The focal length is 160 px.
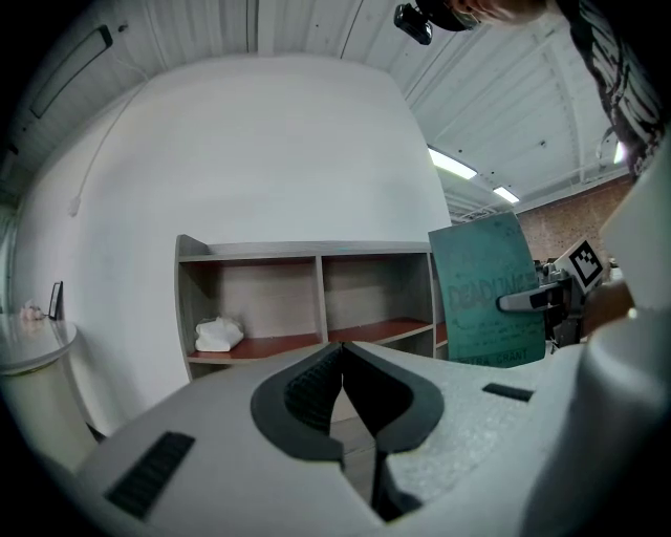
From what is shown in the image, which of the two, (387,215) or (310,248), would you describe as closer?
(310,248)

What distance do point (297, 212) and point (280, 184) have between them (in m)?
0.11

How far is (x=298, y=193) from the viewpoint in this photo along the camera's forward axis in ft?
1.51

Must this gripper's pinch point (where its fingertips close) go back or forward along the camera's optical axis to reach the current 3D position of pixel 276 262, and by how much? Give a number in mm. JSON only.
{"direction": "forward", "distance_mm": 263}

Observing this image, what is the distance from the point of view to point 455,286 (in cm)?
22.5

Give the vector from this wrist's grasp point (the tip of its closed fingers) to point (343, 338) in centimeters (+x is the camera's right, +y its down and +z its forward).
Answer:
(0.3, 12.6, 27.4)

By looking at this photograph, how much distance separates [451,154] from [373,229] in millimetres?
2563

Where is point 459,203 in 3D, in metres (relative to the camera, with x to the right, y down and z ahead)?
(2.863, -1.521, 3.070)

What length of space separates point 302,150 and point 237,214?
12.54 inches

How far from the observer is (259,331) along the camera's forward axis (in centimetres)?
39.1

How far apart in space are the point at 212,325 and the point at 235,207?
33.1cm

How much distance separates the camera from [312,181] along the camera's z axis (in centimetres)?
47.7

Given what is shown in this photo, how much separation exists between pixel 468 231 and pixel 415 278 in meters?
0.25

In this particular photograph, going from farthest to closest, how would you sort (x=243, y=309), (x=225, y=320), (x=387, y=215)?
(x=387, y=215), (x=243, y=309), (x=225, y=320)

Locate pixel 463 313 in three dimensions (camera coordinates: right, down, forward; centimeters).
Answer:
(19.9, 7.2, 20.9)

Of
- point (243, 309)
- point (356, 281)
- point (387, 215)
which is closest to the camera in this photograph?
point (243, 309)

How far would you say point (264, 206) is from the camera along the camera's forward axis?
0.43 meters

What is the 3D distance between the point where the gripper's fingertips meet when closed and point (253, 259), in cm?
27.8

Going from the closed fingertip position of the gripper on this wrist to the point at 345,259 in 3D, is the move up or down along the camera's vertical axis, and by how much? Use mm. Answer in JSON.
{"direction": "up", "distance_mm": 76}

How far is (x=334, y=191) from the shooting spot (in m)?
0.49

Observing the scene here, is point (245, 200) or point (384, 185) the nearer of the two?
point (245, 200)

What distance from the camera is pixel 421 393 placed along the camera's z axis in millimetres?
45

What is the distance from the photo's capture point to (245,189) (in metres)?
0.41

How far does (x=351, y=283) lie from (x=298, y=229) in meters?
0.23

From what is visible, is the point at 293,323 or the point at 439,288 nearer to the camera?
the point at 293,323

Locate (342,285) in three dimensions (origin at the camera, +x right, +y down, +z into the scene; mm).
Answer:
(10, 54, 473)

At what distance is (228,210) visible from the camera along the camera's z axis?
0.40 meters
